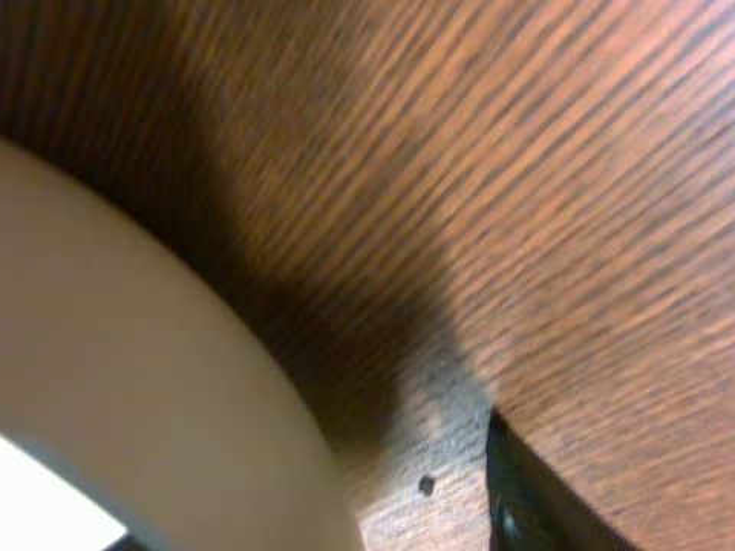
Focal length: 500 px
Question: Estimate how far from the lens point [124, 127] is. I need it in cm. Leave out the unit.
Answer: 7.7

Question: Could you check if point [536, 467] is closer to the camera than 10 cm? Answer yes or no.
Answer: yes

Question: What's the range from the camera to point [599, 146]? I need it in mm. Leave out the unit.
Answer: 62

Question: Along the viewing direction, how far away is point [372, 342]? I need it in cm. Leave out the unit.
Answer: 8.9

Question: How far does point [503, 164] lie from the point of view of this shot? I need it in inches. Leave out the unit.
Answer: 2.6

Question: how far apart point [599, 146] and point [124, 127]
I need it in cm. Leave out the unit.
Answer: 6.9

